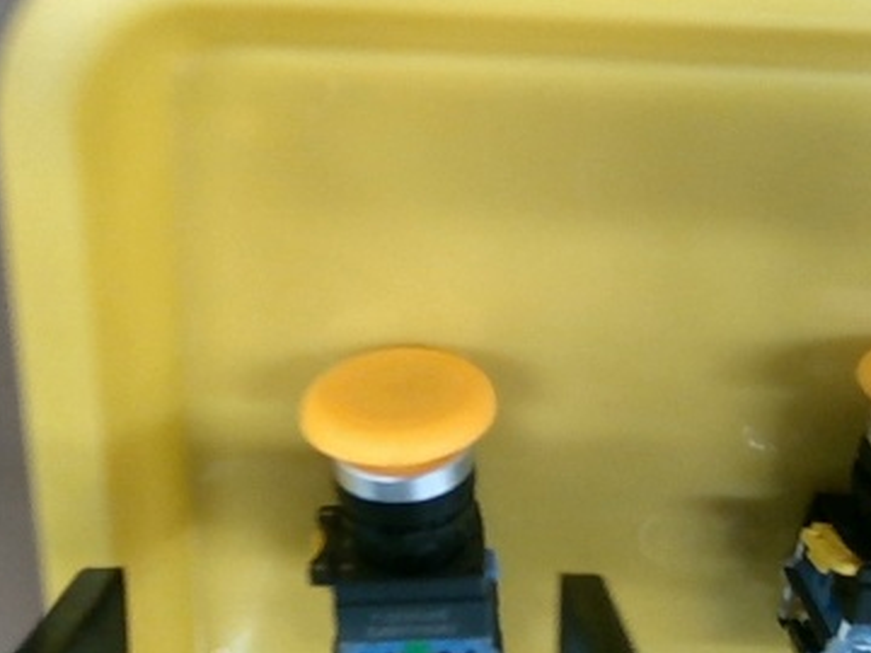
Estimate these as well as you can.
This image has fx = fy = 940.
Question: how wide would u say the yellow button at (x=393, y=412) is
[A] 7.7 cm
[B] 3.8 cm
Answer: B

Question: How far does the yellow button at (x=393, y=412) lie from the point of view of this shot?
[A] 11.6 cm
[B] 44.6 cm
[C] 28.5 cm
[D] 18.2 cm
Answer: D

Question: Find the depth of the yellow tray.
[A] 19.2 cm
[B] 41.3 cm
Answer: A

